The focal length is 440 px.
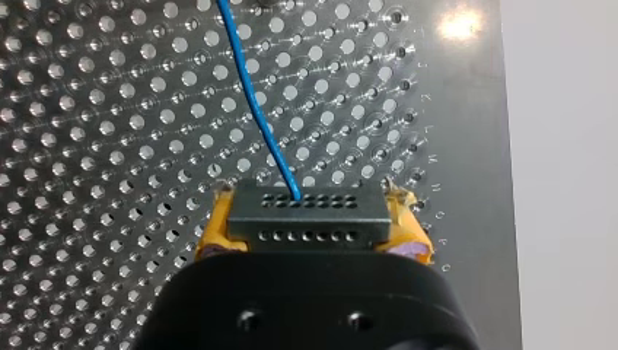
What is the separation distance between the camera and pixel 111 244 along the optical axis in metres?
0.310

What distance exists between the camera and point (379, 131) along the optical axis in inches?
12.18

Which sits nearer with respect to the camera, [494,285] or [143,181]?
[143,181]

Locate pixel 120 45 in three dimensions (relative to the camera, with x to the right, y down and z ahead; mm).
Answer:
(-119, -88, 276)

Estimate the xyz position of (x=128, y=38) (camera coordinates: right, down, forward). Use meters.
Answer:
(-0.114, -0.093, 0.275)

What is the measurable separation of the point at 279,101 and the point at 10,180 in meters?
0.188

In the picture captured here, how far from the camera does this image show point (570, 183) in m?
0.333

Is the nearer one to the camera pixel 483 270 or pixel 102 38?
pixel 102 38

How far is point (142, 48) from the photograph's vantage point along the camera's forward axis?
0.277 metres

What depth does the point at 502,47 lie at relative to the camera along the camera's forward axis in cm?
29.3

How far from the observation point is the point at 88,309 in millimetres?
325

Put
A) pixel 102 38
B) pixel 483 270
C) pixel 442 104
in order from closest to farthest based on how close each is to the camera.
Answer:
pixel 102 38 → pixel 442 104 → pixel 483 270

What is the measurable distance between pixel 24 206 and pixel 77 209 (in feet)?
0.122

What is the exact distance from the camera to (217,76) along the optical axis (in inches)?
11.36

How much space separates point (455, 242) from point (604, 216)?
12.0cm

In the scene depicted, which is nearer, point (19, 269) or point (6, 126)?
point (6, 126)

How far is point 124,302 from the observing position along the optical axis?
0.322m

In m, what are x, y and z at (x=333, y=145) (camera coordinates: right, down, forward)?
(0.016, -0.030, 0.313)

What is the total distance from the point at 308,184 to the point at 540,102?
176mm

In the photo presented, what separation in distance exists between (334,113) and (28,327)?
0.910ft

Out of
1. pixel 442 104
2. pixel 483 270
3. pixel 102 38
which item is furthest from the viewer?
pixel 483 270

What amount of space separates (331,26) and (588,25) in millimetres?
177

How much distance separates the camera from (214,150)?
301mm
